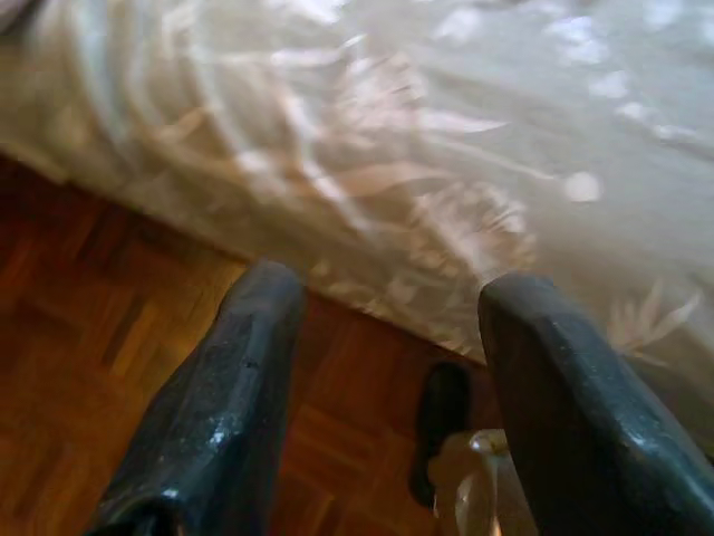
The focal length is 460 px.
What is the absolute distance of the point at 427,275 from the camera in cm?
33.6

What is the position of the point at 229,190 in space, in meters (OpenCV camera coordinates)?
(-0.096, -0.059, 0.336)

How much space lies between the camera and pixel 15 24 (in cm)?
30.9

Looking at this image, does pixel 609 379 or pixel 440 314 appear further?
pixel 440 314

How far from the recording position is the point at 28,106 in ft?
1.14

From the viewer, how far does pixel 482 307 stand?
10.2 cm

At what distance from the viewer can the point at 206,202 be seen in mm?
377

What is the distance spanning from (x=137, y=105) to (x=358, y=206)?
6.85 inches

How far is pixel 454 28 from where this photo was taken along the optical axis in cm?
29.2

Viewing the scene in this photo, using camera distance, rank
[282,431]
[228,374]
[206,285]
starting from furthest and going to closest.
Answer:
[206,285] → [282,431] → [228,374]

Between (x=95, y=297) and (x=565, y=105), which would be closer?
(x=565, y=105)

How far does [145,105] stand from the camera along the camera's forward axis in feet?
1.04

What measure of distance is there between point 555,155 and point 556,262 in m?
0.07

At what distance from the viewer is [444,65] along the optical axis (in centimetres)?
28.9

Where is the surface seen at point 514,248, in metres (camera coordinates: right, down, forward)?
(0.101, -0.013, 0.286)

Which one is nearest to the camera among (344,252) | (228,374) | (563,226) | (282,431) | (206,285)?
(228,374)

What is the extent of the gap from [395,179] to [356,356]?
45.9cm

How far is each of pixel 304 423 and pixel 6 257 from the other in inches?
27.01

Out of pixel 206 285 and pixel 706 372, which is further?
pixel 206 285

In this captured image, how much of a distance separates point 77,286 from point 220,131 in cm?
71.3

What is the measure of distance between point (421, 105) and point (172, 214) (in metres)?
0.27

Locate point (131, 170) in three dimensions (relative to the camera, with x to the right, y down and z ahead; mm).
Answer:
(-182, -79, 358)

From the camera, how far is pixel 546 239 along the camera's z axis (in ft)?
0.92
